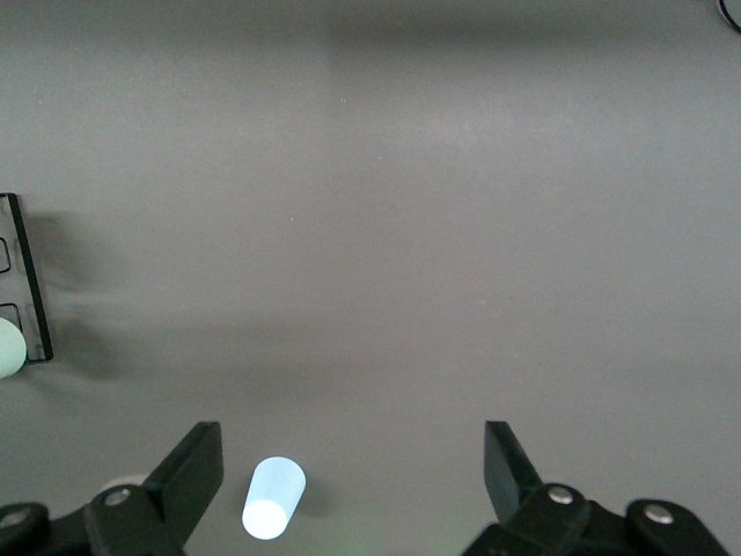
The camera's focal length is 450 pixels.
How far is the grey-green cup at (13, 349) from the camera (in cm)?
54.0
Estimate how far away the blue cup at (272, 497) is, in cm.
58.0
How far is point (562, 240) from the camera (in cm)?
57.2
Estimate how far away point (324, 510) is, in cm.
65.7
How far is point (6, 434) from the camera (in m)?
0.639
